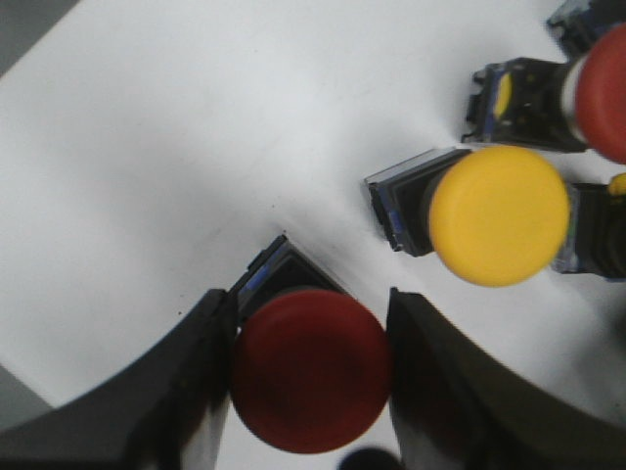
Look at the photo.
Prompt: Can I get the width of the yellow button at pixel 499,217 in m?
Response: Approx. 0.037 metres.

